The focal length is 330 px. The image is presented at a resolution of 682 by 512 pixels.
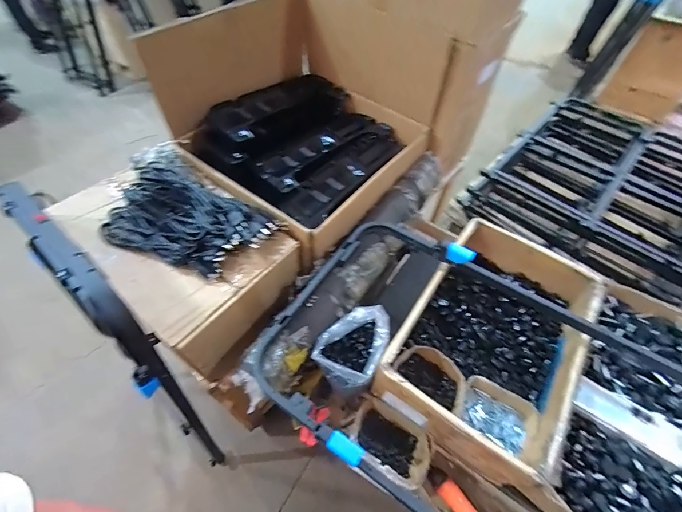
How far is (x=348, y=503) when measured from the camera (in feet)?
3.99

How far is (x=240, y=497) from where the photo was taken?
123.9 cm

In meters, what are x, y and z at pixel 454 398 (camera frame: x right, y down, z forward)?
(0.258, 0.323, 0.747)

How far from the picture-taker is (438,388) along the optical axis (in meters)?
0.79

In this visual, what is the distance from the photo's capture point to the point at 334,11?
1.06 metres

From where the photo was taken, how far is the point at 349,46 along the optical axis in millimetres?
1187

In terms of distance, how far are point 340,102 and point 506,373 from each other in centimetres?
95.3

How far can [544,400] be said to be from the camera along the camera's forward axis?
732 mm

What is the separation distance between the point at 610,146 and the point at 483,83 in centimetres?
156.5

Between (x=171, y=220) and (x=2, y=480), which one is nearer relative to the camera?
(x=2, y=480)

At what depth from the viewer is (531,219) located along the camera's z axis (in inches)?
66.53

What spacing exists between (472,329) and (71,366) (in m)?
1.79

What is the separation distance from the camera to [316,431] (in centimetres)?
54.1

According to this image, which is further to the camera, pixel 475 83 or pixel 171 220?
pixel 475 83

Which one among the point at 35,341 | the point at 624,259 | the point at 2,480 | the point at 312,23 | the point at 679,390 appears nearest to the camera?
the point at 2,480

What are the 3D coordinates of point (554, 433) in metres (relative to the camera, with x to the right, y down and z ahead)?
(0.403, 0.335, 0.620)

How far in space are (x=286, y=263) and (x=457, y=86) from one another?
69.6 centimetres

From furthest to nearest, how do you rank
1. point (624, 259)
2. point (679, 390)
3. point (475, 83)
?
point (624, 259) > point (475, 83) > point (679, 390)

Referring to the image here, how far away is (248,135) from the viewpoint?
0.89 m

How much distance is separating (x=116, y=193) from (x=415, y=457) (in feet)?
3.17

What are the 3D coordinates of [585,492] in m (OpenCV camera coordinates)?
(0.487, 0.473, 0.656)

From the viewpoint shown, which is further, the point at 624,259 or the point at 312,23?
the point at 624,259

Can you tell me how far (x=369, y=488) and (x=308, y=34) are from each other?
64.87 inches
